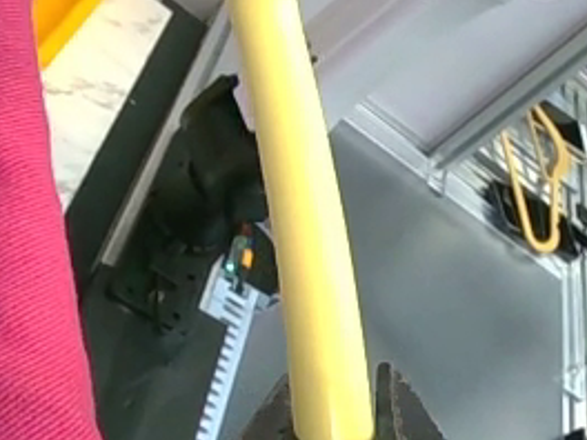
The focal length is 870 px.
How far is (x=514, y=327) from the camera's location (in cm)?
92.9

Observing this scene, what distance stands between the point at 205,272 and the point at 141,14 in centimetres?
27.9

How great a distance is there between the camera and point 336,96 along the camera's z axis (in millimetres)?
566

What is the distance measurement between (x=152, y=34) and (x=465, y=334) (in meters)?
0.42

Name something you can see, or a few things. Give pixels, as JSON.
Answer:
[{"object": "hanger", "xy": [299, 134]}]

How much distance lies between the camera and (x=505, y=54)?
901 mm

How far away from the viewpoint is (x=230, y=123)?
23.62 inches

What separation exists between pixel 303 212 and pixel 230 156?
48.5cm

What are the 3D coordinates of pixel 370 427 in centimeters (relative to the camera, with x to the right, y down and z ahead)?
(1.0, 2.7, 10.9)

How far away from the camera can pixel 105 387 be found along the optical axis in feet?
1.97

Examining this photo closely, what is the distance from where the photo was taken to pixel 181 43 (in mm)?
847

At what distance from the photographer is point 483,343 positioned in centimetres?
88.1

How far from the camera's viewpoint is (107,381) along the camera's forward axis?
1.979 ft

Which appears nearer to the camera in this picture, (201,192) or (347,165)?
(201,192)

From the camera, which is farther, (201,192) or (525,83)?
(525,83)

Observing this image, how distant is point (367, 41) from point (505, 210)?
557 millimetres

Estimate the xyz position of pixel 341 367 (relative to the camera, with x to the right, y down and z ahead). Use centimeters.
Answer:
(0.6, 1.9, 11.0)

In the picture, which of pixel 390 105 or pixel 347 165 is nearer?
pixel 347 165
